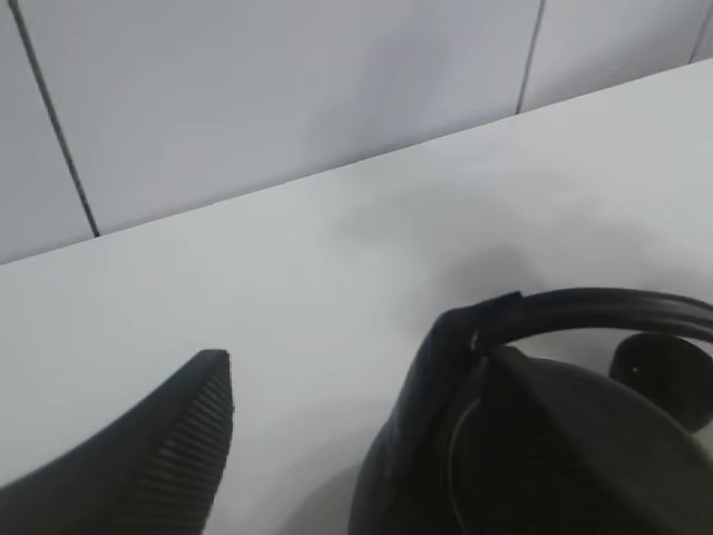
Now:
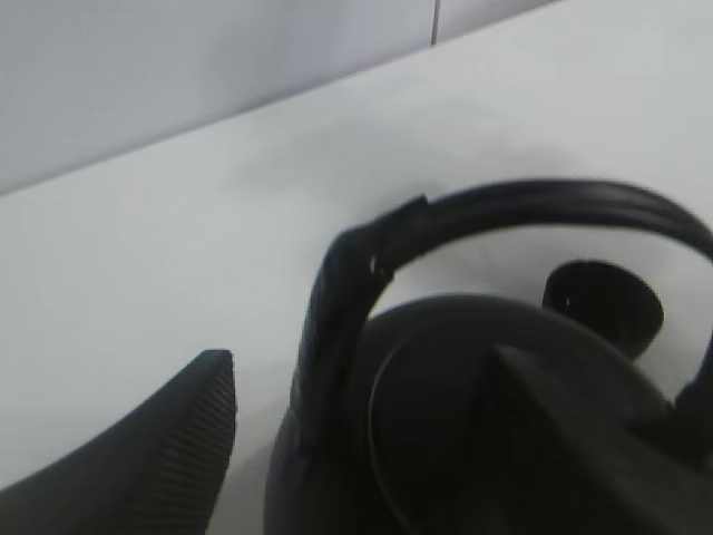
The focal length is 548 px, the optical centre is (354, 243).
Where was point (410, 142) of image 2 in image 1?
[492, 203]
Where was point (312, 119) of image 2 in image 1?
[400, 174]
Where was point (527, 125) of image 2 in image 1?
[609, 196]
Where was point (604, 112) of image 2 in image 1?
[689, 188]
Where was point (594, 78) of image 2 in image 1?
[681, 154]
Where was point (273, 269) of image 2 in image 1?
[357, 312]
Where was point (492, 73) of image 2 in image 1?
[577, 141]
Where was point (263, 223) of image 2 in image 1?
[350, 269]
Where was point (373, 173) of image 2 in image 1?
[455, 230]
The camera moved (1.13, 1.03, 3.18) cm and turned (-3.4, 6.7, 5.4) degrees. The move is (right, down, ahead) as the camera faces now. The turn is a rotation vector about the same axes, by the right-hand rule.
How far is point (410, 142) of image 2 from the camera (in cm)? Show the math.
Match in image 1: (492, 203)
Lens distortion: small
With the camera's turn undone = (492, 203) rotated by (3.4, -6.7, -5.4) degrees = (420, 162)
Disparity in y = 162 - 142 = 20 px
Pixels from centre = 162 - 243 = -81 px
Depth = (focal length * move down - pixels from centre * move ahead) / disparity = (548 * 1.03 - (-81) * 3.18) / 20 = (564.44 - (-257.58)) / 20 = 822.02 / 20 = 41.1 cm
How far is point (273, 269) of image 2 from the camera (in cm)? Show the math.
Match in image 1: (357, 312)
Lens distortion: small
With the camera's turn undone = (357, 312) rotated by (3.4, -6.7, -5.4) degrees = (298, 282)
Disparity in x = 298 - 273 = 25 px
Pixels from centre = 298 - 354 = -56 px
Depth = (focal length * move right - pixels from centre * move ahead) / disparity = (548 * 1.13 - (-56) * 3.18) / 25 = (619.24 - (-178.08)) / 25 = 797.32 / 25 = 31.9 cm
